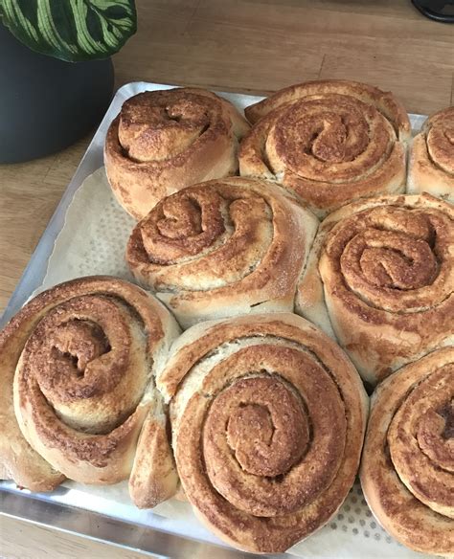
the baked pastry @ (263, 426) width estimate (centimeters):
9.0
